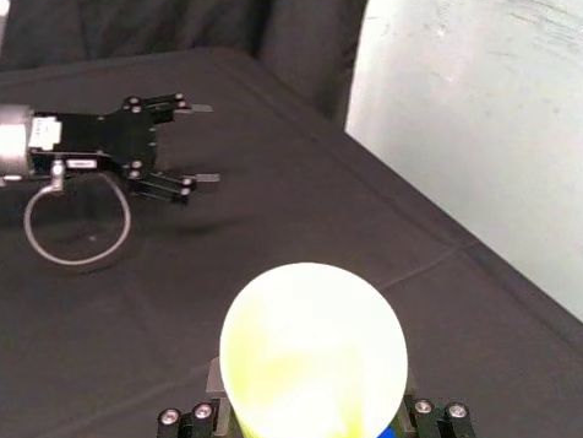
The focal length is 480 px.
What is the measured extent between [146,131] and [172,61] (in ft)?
1.414

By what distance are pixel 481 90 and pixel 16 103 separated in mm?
691

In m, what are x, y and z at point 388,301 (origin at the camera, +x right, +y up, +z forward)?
(0.088, -0.075, 0.439)

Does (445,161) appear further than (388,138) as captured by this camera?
No

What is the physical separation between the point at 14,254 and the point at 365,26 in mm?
800

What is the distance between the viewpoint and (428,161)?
0.917 meters

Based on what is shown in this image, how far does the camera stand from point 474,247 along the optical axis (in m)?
0.506

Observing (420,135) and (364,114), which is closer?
(420,135)

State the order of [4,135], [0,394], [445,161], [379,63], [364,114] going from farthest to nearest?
[364,114] > [379,63] > [445,161] > [4,135] > [0,394]

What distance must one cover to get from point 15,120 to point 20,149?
2.2 centimetres

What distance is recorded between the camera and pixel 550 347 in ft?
1.358

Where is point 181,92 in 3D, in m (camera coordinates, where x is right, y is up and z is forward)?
(-0.162, 0.186, 0.711)

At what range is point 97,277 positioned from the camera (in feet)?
1.388

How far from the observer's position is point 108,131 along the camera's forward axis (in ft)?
1.294

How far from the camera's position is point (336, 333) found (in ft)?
0.582

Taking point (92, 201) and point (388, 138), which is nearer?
point (92, 201)

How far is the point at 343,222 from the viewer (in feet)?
1.702

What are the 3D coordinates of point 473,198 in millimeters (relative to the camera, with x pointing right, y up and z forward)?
(315, 36, 844)

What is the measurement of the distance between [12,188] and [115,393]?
28.4 centimetres

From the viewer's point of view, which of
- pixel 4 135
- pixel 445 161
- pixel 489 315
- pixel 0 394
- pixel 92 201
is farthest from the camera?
pixel 445 161

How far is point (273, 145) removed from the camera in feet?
2.052

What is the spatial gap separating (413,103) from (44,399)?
2.594 feet

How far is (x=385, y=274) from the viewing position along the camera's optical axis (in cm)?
46.5
